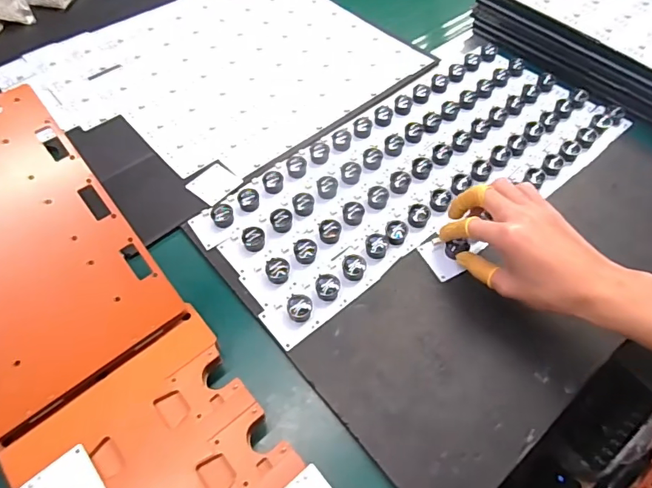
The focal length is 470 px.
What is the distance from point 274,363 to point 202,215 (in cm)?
17.6

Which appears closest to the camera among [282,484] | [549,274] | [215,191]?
[282,484]

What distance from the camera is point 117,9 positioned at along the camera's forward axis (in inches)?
27.10

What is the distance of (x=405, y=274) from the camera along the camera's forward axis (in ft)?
1.525

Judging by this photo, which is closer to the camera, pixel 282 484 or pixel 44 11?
pixel 282 484

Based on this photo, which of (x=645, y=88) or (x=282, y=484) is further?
(x=645, y=88)

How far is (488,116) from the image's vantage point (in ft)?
1.907

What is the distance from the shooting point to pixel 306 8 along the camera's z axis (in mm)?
717

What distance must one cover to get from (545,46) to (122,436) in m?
0.650

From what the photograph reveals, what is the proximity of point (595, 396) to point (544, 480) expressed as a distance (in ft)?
0.599

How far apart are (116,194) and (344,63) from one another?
0.347m

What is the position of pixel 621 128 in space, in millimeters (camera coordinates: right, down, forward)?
(359, -141, 582)

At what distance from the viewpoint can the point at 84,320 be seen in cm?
36.7

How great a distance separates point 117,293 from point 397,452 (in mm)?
256

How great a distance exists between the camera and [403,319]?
1.447 ft

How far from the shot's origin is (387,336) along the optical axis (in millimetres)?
431

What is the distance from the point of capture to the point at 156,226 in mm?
482

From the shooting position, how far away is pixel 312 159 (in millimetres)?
537

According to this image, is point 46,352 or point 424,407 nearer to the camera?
point 46,352

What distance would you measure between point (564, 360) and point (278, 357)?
0.253 metres

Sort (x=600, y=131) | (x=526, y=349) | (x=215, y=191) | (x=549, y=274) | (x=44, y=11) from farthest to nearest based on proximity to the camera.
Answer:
1. (x=44, y=11)
2. (x=600, y=131)
3. (x=215, y=191)
4. (x=526, y=349)
5. (x=549, y=274)

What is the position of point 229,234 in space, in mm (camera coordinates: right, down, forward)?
(-99, -10, 483)

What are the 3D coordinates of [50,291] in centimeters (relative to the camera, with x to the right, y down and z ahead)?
(-21.3, 3.7, 36.2)
